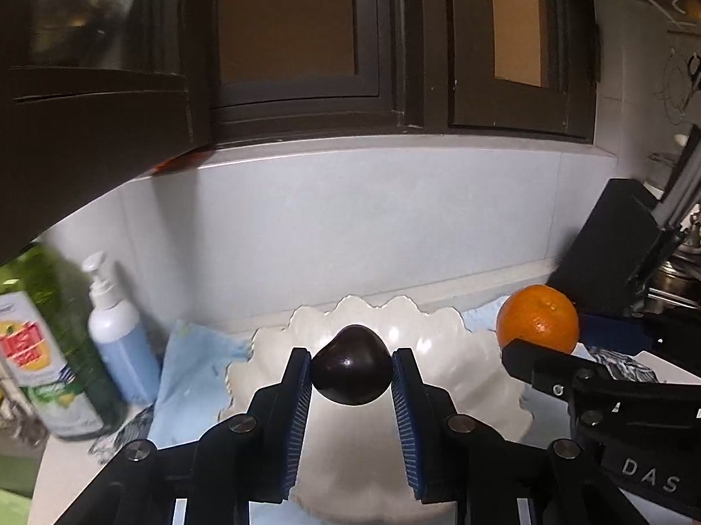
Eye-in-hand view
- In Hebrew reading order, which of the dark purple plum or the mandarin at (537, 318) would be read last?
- the dark purple plum
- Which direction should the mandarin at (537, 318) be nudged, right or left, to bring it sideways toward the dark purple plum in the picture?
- left
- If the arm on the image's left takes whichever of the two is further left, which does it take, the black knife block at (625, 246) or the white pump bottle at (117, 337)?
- the white pump bottle
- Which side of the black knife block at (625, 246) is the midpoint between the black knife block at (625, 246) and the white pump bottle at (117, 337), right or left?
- left
